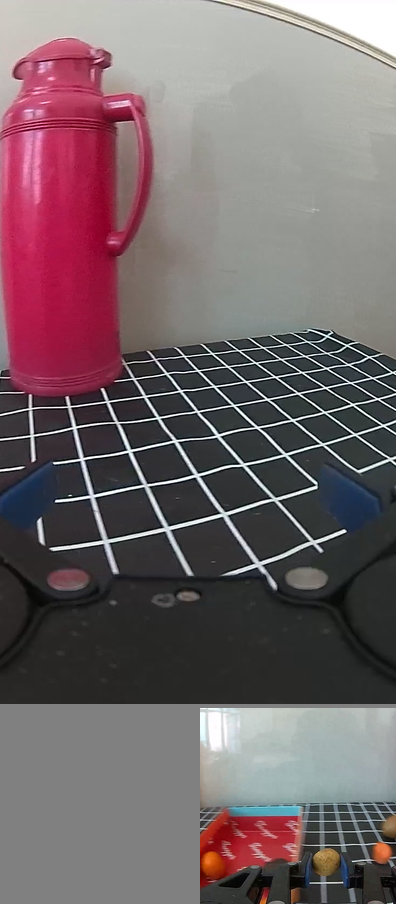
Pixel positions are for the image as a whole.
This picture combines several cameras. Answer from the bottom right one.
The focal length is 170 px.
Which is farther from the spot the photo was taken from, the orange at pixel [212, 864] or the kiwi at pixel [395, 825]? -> The kiwi.
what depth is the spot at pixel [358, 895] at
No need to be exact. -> 197 mm.
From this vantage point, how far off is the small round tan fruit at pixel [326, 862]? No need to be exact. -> 118 mm.
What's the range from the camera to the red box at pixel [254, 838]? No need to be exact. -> 344 mm.
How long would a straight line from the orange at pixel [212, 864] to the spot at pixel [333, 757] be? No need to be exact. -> 417 mm.
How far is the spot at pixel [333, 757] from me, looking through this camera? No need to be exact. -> 479 mm.
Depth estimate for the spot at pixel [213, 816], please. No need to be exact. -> 463 mm.
